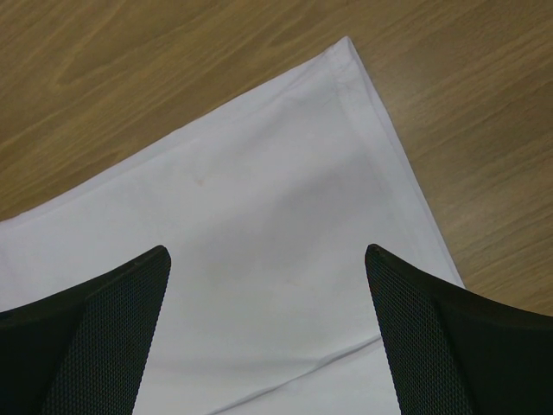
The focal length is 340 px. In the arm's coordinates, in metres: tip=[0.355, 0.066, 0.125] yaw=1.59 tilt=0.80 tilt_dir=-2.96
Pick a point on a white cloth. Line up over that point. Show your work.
White cloth: at (268, 196)
Going straight down, the gripper lands at: (293, 222)
Error right in the picture ≈ -0.019 m
Error up in the picture ≈ 0.019 m
Picture right, in the arm's axes = (cos(yaw), sin(yaw)) = (cos(1.59), sin(1.59)) = (-0.019, 1.000)
Picture up, in the arm's axes = (-sin(yaw), cos(yaw)) = (-1.000, -0.019)
Move = error right × picture right + error up × picture up = -0.019 × (-0.019, 1.000) + 0.019 × (-1.000, -0.019) = (-0.019, -0.019) m
New position = tip + move = (0.355, 0.066) + (-0.019, -0.019) = (0.336, 0.047) m
Distance to move = √((-0.019)² + (-0.019)²) = 0.027 m
Lined up already (within 0.02 m)? 0.027 ≥ 0.02, so no
